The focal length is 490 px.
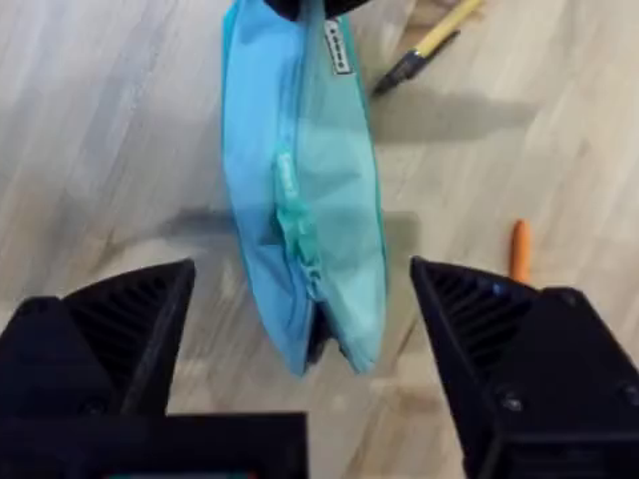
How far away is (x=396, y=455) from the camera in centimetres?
34.9

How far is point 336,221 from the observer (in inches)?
10.10

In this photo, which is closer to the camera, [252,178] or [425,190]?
[252,178]

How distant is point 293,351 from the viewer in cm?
24.7

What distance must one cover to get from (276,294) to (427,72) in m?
0.18

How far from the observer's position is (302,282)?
9.12 inches

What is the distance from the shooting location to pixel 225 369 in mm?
331

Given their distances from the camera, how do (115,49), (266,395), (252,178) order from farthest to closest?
(266,395) → (115,49) → (252,178)

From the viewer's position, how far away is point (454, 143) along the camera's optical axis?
1.083 feet

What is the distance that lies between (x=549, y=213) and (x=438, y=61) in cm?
12.8

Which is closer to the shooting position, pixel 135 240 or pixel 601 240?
pixel 135 240

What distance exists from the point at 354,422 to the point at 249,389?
0.08 m

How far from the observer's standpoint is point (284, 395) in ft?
1.10

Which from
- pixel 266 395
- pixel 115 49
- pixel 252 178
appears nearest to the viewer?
pixel 252 178

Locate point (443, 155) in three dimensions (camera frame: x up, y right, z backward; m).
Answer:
(0.057, 0.083, -0.330)

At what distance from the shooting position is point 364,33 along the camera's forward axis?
0.32 metres

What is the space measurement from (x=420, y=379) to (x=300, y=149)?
0.19m

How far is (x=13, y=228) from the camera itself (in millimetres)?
308

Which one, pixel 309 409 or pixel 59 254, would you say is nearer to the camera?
pixel 59 254

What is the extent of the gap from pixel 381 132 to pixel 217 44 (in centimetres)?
12.0

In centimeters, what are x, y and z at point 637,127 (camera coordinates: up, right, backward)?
(7.7, 21.6, -34.2)

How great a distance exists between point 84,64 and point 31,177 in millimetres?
81

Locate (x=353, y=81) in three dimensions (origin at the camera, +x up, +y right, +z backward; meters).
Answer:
(0.089, 0.019, -0.274)
